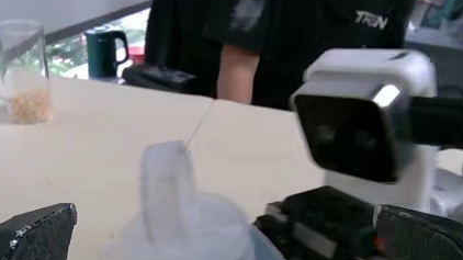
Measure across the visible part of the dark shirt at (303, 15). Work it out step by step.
Physical span ≈ 42.9 cm
Endpoints: (210, 15), (409, 15)
Span in pixels = 409 − 210 = 199 px
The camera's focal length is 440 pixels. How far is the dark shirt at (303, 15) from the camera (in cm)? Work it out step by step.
Distance = focal length × physical span / span in pixels = 440 × 42.9 / 199 = 94.9 cm
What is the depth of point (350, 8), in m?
0.880
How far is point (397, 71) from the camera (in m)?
0.143
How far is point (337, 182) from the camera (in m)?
0.184
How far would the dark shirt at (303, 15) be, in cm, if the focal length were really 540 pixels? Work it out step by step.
Distance = focal length × physical span / span in pixels = 540 × 42.9 / 199 = 116.4 cm
